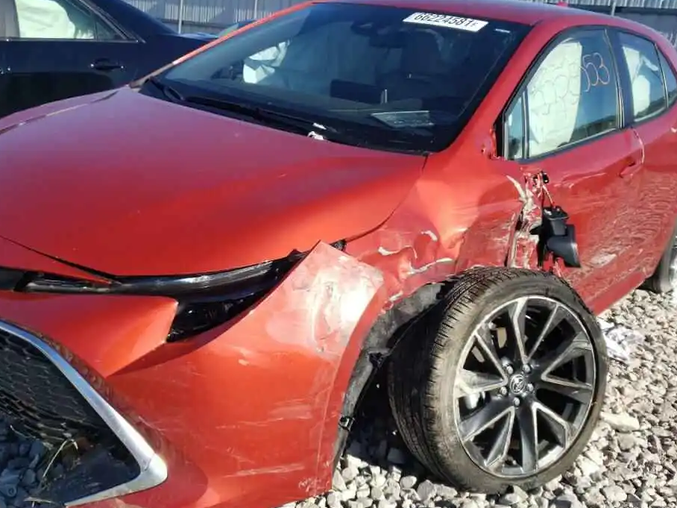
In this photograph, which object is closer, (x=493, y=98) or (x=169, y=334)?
(x=169, y=334)

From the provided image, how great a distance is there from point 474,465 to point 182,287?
3.64ft

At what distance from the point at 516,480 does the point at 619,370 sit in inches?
53.2

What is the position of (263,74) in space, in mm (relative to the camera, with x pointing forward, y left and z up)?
(3278, 316, 754)

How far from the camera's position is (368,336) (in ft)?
7.13

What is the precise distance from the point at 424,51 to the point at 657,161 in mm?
1429

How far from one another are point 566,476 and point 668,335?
5.63 feet

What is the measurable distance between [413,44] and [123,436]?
77.6 inches

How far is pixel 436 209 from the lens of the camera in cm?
239

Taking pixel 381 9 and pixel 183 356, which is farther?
pixel 381 9

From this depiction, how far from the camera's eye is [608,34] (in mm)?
3726

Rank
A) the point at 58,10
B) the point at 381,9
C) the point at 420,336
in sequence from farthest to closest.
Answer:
the point at 58,10 > the point at 381,9 > the point at 420,336

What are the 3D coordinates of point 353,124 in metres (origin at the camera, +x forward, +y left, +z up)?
(2.73, -0.05, 0.45)

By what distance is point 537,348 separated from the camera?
107 inches

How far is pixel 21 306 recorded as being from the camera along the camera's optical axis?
1.97 meters

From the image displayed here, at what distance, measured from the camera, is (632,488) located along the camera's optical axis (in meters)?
2.78

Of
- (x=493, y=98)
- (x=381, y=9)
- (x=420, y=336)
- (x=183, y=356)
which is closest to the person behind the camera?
(x=183, y=356)

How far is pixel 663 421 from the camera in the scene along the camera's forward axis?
3294 mm

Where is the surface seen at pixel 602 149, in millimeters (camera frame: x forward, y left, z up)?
(3307, -1095, 434)

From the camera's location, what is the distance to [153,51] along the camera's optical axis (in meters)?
5.41

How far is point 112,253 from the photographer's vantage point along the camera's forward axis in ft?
6.65

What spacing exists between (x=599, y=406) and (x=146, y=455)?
1.60 m

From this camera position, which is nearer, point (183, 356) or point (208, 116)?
point (183, 356)
